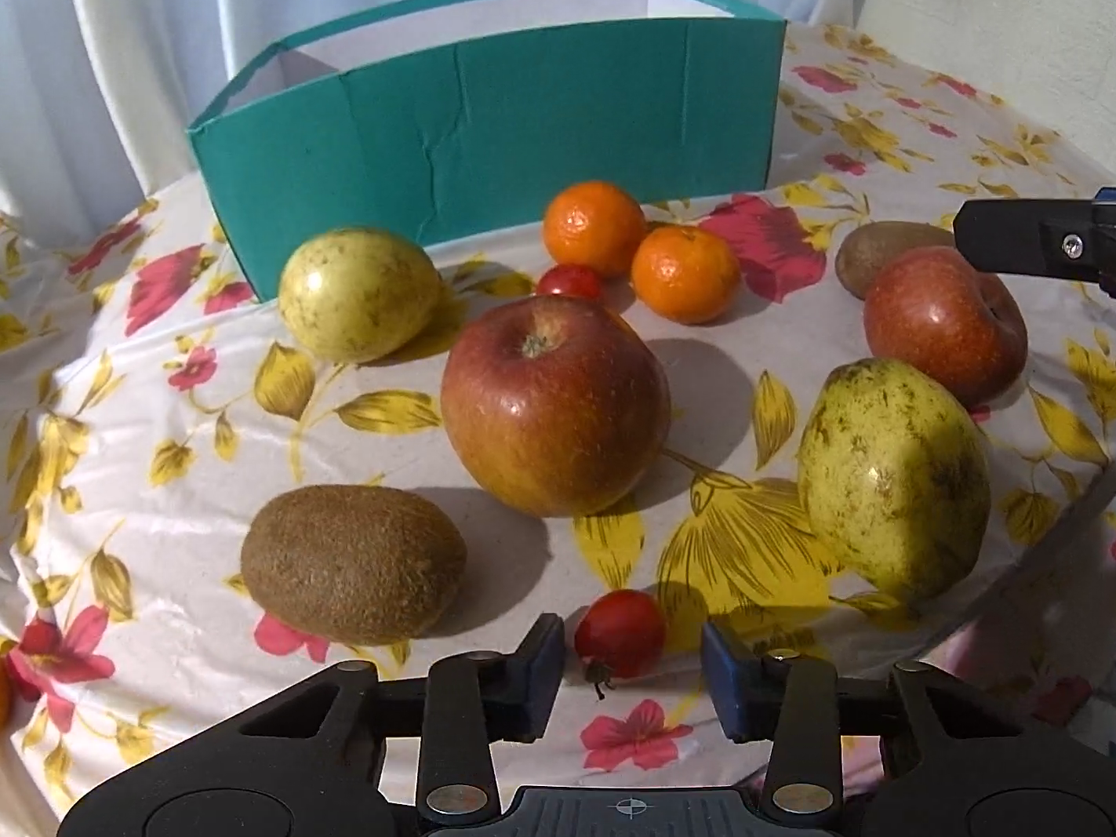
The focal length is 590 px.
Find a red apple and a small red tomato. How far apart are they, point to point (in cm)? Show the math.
Red apple: pixel (555, 402), depth ≈ 14.9 cm
Small red tomato: pixel (620, 636), depth ≈ 15.0 cm
Difference in the image plane ≈ 6.3 cm
Depth difference = 15.0 - 14.9 = 0.1 cm
Total distance = sqrt(difference in the image plane^2 + depth difference^2) = sqrt(6.3^2 + 0.1^2) = 6.3 cm
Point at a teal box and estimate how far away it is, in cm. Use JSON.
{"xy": [433, 119], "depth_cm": 21.0}
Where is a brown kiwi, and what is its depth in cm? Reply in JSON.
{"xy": [354, 565], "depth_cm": 14.0}
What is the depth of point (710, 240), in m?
0.220
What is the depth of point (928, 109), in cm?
43.4
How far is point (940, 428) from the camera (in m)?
0.146
